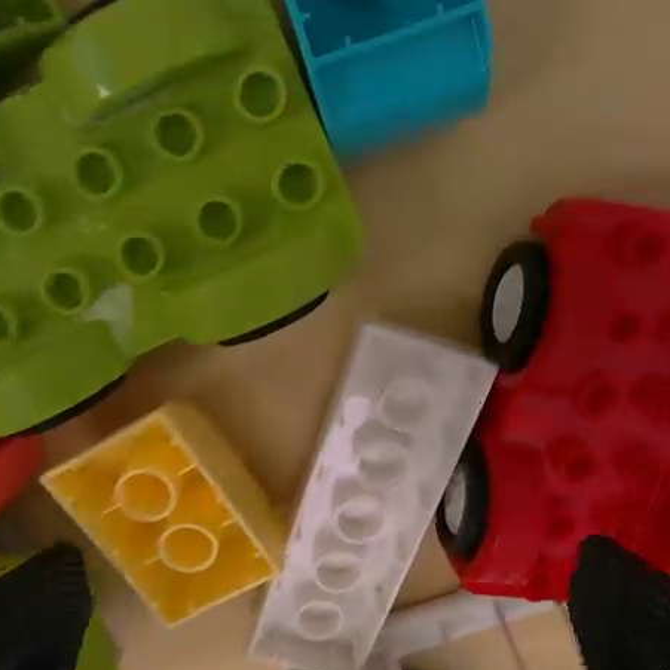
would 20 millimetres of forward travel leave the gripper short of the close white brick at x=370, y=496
Yes.
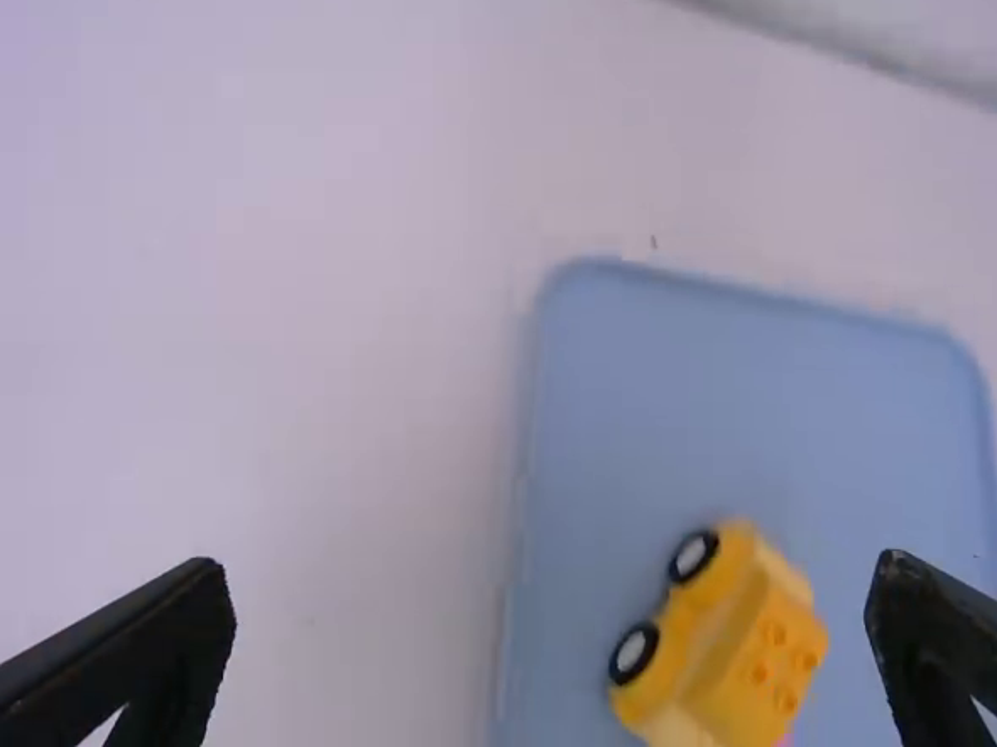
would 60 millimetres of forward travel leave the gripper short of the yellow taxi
Yes.
